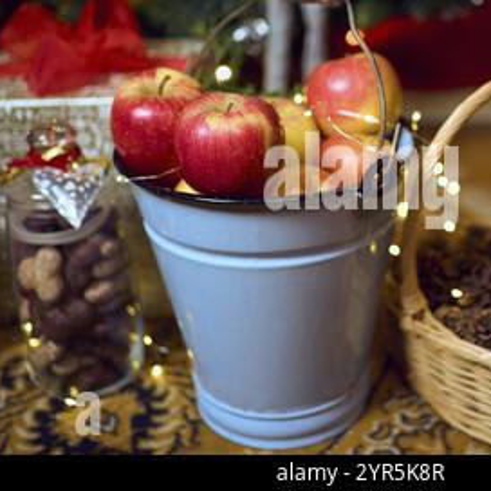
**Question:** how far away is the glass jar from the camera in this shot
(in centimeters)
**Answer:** approx. 101.6 centimetres

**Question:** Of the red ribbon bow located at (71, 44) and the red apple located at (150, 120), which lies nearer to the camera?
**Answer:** the red apple

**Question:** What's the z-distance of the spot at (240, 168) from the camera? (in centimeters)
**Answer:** approx. 87.6 centimetres

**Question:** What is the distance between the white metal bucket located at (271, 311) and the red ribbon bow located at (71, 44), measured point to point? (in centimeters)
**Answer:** approx. 31.9 centimetres

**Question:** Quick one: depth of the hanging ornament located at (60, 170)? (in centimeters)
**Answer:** approx. 99.8 centimetres

